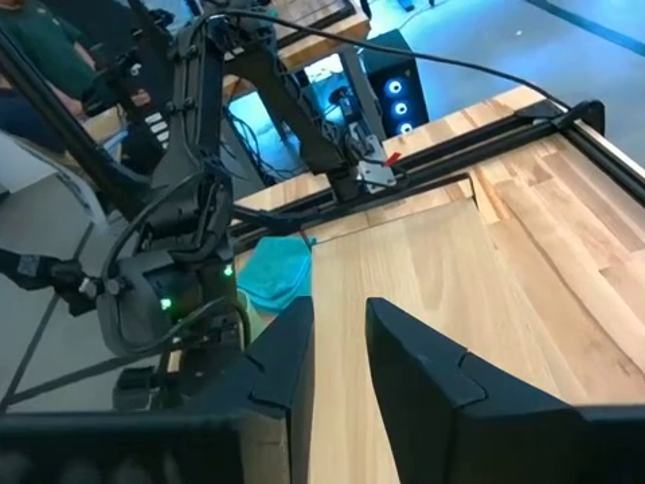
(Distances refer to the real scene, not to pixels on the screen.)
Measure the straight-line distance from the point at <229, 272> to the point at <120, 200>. ~45.9 cm
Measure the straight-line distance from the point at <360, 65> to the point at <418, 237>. ~155.8 cm
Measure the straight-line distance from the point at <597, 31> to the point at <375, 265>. ~293.5 cm
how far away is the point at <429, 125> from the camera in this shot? ~90.5 cm
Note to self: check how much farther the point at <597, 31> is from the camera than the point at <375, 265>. ~213.5 cm
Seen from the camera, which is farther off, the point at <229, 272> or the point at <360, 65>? the point at <360, 65>
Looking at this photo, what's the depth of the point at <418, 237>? ~48.5 cm
